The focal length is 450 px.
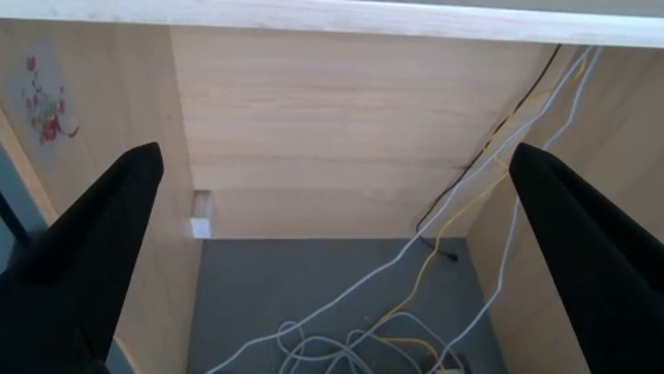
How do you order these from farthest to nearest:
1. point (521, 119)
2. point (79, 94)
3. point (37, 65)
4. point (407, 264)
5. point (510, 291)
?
point (407, 264)
point (510, 291)
point (521, 119)
point (79, 94)
point (37, 65)

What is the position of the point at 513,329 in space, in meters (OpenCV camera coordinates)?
(0.434, 0.341, 1.148)

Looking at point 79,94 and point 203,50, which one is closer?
point 79,94

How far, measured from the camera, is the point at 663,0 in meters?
0.290

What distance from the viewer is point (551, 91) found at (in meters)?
0.946

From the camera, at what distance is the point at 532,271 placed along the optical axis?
107.2 cm

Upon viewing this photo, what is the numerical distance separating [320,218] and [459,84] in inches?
19.73

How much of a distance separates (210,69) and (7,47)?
0.555m

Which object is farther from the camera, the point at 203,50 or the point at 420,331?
the point at 420,331

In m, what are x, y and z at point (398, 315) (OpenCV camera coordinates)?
(0.170, 0.330, 1.210)

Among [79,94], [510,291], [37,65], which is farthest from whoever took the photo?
[510,291]

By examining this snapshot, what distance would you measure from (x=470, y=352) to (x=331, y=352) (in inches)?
13.71

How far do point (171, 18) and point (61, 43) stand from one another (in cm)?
20.3

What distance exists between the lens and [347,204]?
3.951 feet

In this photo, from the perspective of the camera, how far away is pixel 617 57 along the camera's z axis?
2.712ft

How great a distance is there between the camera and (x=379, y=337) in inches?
46.11

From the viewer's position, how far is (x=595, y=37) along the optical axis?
28.6 cm

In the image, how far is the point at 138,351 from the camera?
655mm

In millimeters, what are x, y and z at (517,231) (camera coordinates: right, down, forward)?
(436, 105, 1123)

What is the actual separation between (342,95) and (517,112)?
37.9cm

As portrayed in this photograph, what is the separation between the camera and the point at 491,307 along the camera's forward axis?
1.238 metres

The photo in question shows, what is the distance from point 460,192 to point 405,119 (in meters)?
0.310

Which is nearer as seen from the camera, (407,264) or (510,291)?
(510,291)
